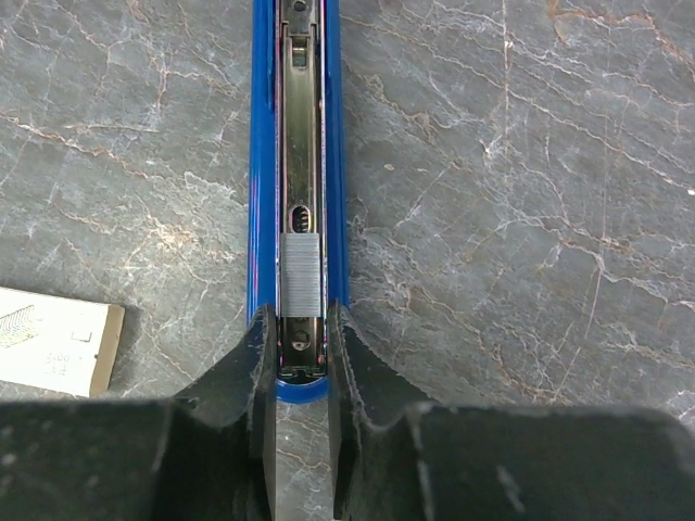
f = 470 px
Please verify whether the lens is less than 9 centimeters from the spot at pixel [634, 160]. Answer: No.
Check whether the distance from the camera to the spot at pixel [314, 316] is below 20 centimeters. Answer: Yes.
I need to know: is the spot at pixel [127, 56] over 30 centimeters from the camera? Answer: No.
